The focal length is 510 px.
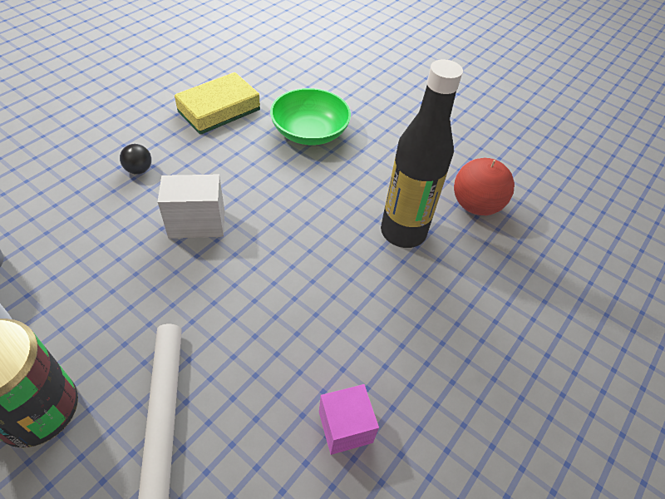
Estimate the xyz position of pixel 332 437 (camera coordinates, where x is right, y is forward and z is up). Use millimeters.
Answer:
(0, 452, -165)

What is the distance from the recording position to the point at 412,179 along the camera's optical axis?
55.1 centimetres

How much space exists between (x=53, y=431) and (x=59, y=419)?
0.012m

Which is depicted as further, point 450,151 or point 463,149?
point 463,149

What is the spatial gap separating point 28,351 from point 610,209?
702 millimetres

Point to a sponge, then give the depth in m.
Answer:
(217, 102), 0.747 m

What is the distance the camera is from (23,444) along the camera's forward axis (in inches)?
17.99

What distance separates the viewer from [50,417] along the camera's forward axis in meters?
0.450

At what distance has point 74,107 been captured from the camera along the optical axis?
76.7cm

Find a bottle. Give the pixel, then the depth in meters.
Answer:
(422, 160), 0.530 meters

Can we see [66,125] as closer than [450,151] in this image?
No

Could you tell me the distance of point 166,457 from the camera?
450mm

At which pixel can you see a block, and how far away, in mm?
(192, 205), 585 mm

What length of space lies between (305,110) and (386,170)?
16.7 cm

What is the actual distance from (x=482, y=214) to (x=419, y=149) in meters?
0.177

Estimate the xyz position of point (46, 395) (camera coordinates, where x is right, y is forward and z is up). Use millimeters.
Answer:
(-241, 434, -123)

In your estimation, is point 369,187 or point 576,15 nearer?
point 369,187

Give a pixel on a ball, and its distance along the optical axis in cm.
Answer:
(135, 159), 66.1 cm

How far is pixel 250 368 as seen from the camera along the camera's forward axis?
52.9 centimetres

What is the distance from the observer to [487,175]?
0.632m

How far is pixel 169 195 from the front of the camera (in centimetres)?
58.3
